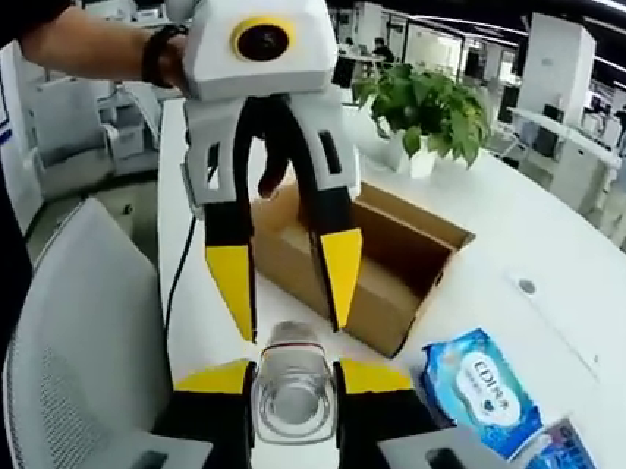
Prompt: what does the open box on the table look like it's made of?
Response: it looks like it's made of brown cardboard.

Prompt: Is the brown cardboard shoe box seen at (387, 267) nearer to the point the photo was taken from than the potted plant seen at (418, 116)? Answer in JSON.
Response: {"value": true}

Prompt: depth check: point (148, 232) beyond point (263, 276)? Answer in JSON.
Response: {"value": true}

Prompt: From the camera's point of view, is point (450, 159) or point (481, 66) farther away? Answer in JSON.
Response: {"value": "point (481, 66)"}

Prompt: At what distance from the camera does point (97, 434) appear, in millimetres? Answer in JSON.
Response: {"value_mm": 190}

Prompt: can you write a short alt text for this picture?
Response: a gripper with black and yellow fingers holds a clear object over a white table in an office, with another gripper reaching toward it.

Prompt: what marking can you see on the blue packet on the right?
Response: it has the letters "edi" printed on a white patch, with some other characters next to them.

